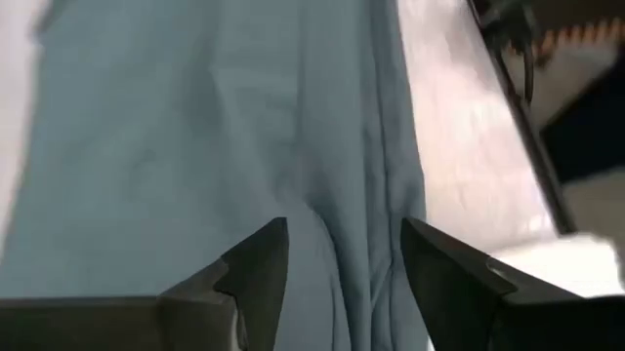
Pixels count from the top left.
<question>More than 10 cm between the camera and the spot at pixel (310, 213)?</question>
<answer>yes</answer>
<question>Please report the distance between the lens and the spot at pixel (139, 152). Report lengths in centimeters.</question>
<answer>about 23.8 cm</answer>
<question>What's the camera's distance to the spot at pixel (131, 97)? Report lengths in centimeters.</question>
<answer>about 24.9 cm</answer>
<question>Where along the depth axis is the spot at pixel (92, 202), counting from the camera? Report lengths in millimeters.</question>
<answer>about 219 mm</answer>
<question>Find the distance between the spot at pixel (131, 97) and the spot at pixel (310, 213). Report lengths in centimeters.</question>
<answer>about 16.9 cm</answer>
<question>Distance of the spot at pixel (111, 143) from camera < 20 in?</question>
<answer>yes</answer>
